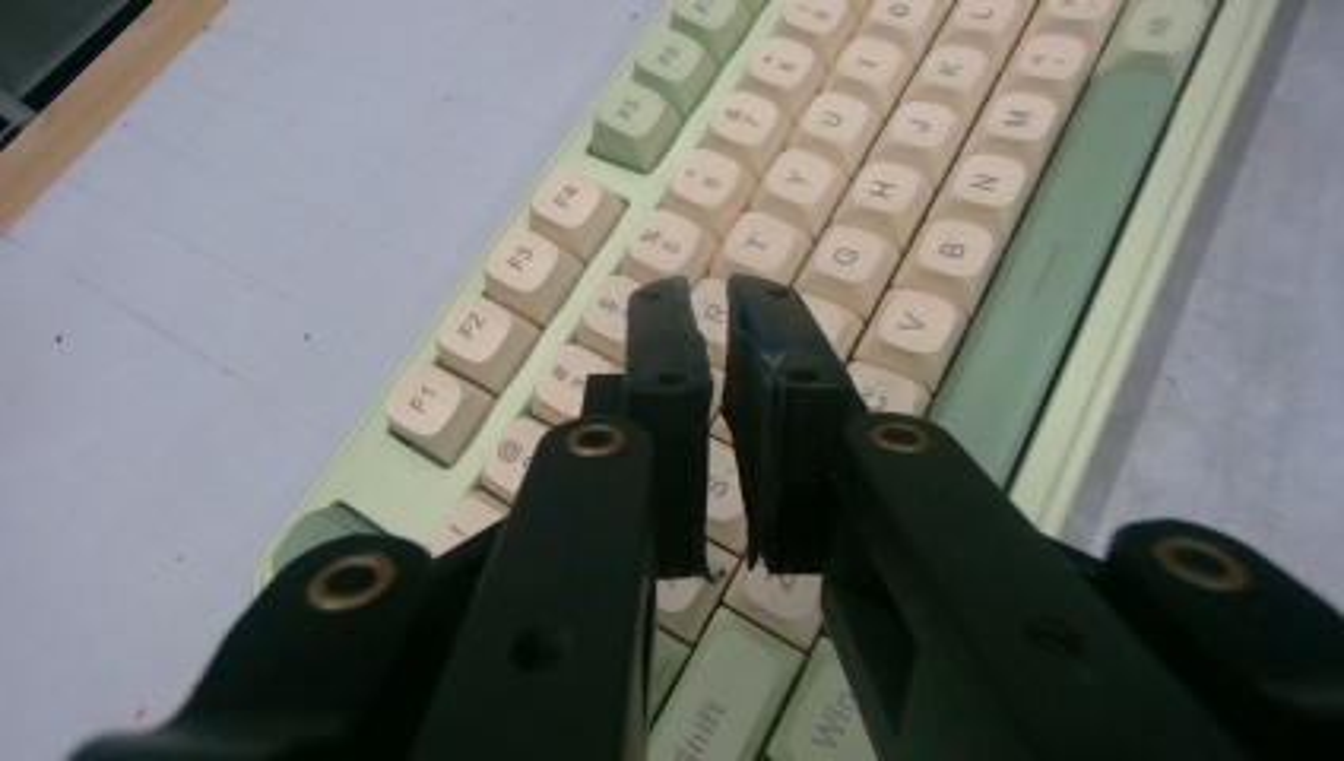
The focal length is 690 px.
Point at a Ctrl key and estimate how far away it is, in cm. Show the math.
Pixel: (721, 708)
Opposite edges: (684, 682), (769, 724)
Size in the image = sqrt((769 - 684)**2 + (724 - 682)**2) = 95 px
Actual size ~ 1.6 cm
Depth = focal length * actual size / size in the image = 690 * 1.6 / 95 = 11.6 cm
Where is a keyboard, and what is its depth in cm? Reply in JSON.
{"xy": [920, 156], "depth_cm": 15.4}
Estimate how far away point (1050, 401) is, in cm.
13.3
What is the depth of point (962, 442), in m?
0.13
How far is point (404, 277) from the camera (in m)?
0.22
